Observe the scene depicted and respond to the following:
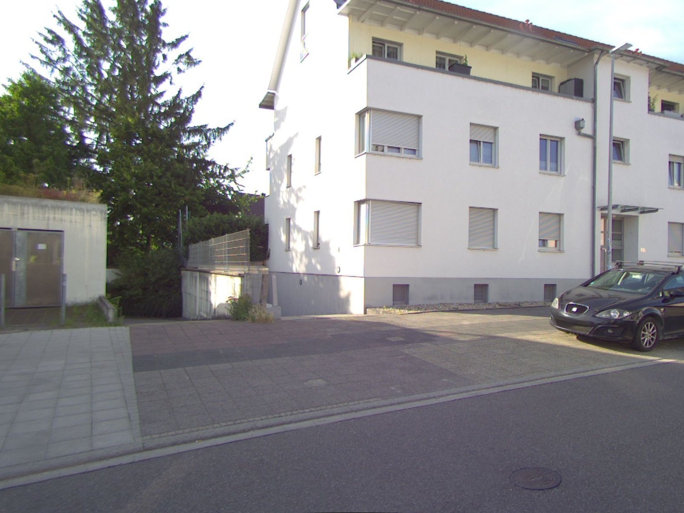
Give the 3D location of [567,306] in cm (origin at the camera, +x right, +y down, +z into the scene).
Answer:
(430, 91, 786)

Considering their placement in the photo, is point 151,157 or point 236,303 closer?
point 236,303

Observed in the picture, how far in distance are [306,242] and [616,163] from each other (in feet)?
41.7

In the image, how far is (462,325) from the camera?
8.90 metres

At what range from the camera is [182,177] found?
25.7 metres

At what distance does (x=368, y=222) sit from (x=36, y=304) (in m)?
9.36

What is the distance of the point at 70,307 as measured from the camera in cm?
1103

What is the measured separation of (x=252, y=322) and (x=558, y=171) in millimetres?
12811

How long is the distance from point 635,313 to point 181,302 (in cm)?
1932

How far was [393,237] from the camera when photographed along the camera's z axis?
44.2ft

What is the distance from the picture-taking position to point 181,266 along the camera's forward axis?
68.7ft

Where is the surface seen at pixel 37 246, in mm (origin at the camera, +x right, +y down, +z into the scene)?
(-8073, -254, 11473)

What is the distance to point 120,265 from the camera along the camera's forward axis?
2197 cm

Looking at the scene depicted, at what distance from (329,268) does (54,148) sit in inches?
641

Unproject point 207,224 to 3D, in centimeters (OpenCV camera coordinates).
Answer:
(-649, -151, 2065)

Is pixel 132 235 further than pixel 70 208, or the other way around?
pixel 132 235

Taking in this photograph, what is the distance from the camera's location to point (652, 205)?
1611cm

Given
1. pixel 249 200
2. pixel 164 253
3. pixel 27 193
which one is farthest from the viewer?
pixel 249 200

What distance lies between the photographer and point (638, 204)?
652 inches

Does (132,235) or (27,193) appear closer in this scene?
(27,193)

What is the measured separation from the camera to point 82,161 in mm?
27536

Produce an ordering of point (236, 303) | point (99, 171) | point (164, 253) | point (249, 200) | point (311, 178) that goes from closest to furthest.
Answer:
point (236, 303) < point (311, 178) < point (164, 253) < point (99, 171) < point (249, 200)

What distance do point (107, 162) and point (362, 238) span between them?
1743 centimetres
